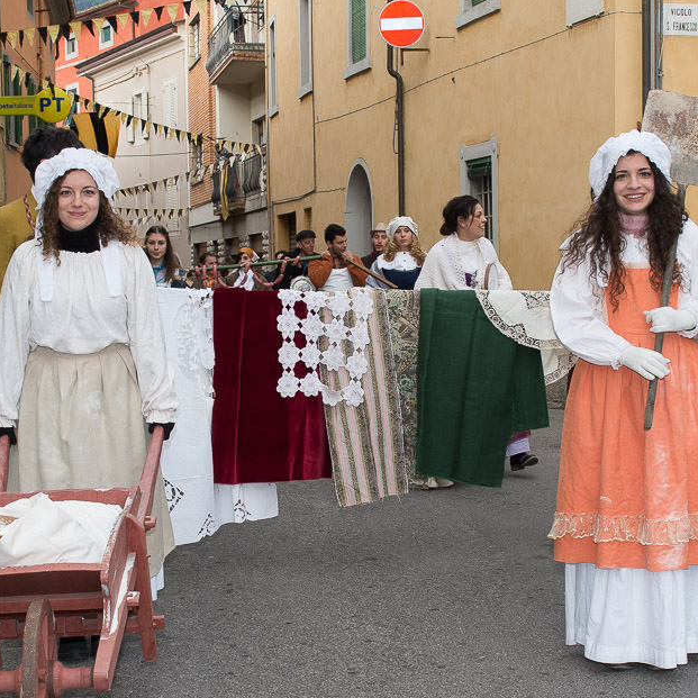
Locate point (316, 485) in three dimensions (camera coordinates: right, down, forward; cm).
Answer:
(-23, 96, 802)

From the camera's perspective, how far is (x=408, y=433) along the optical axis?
5931mm

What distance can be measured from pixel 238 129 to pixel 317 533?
28284mm

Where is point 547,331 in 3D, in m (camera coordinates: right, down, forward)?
(1.05, -0.09, 6.01)

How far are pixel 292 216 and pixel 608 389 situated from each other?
21.3 meters

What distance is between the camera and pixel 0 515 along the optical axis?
333 centimetres

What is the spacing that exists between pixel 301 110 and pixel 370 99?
4.53m

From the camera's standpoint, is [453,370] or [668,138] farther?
[453,370]

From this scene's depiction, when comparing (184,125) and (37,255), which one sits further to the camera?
(184,125)

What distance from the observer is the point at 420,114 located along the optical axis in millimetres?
17067

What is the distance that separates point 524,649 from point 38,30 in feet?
43.3

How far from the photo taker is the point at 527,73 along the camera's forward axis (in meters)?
13.8

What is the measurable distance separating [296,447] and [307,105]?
18108mm

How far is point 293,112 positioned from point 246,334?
62.8ft

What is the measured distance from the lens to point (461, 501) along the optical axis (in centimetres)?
736

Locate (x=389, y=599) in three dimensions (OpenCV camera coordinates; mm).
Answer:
(183, 1136, 5130)

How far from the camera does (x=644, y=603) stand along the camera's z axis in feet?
13.7

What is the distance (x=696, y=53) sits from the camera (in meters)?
12.2

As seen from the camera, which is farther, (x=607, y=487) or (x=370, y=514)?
(x=370, y=514)

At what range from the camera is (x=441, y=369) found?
591 cm

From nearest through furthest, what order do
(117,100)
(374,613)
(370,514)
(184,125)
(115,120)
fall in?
(374,613) → (370,514) → (115,120) → (184,125) → (117,100)

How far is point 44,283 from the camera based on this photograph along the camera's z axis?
13.5 ft

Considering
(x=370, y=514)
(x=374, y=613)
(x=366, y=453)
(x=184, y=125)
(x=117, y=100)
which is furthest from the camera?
(x=117, y=100)
